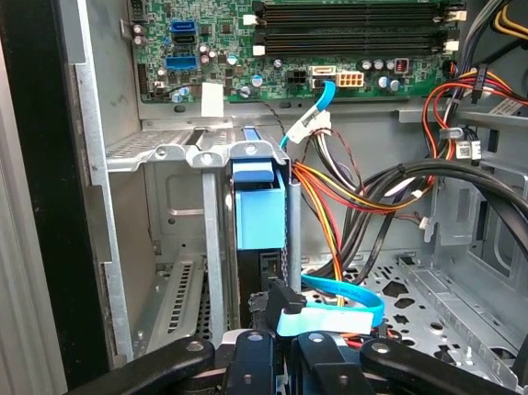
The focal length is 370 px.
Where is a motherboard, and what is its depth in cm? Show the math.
Position in the image: (267, 27)
Endpoints: (132, 28), (457, 28)
Span in the image = 457 - 132 = 325 px
Physical span: about 24.3 cm
Distance from the camera = focal length * physical span / span in the image = 370 * 24.3 / 325 = 27.7 cm
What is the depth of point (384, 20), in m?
0.275
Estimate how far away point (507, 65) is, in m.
0.305
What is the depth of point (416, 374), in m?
0.094
